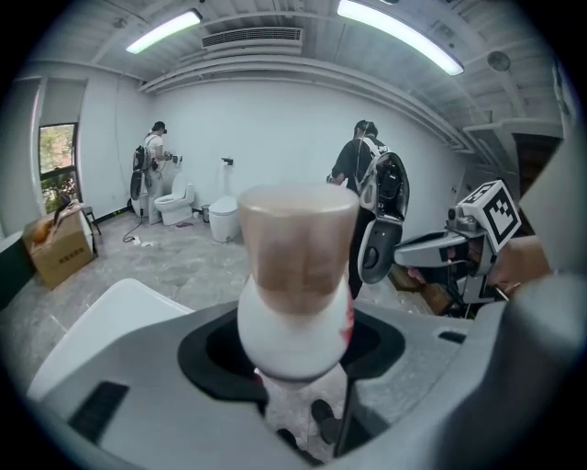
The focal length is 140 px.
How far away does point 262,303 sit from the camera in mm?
76

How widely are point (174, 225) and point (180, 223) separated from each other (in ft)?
0.359

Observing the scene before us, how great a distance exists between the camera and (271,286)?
73 mm

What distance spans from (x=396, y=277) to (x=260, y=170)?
2.819m

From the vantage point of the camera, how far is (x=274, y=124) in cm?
186.1

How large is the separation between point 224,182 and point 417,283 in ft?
12.248

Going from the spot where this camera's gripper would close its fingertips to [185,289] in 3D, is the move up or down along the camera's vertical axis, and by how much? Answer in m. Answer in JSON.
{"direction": "down", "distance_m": 0.491}

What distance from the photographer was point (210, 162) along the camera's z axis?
2.150m

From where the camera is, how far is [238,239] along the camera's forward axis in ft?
6.842

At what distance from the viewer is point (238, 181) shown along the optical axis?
2.270 meters

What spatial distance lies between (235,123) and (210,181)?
1.126 m

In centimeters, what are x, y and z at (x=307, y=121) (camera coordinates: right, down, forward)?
(23.6, -172.4, 181.2)

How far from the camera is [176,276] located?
1152 mm

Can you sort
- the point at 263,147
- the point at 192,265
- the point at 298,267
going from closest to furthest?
the point at 298,267, the point at 192,265, the point at 263,147

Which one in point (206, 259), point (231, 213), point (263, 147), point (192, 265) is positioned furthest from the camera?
point (263, 147)

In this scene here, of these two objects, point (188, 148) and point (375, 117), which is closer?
point (375, 117)

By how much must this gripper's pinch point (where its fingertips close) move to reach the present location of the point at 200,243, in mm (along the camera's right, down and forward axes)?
(-1318, 110, 1646)

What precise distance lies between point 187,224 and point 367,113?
3576 mm

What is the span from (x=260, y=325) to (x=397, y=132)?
298.1 centimetres

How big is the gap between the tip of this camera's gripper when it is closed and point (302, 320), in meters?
0.037

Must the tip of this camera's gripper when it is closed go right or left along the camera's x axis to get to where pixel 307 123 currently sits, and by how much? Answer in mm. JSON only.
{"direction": "right", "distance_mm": 228}

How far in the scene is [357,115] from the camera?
168.7 centimetres

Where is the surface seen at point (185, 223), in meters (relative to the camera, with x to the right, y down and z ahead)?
(-1.928, -0.158, 2.139)

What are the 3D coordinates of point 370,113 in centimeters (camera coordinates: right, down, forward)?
(124.7, -191.6, 164.2)

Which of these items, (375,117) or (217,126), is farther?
(217,126)

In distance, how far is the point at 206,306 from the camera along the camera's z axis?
99.7 cm

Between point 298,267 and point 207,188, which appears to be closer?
point 298,267
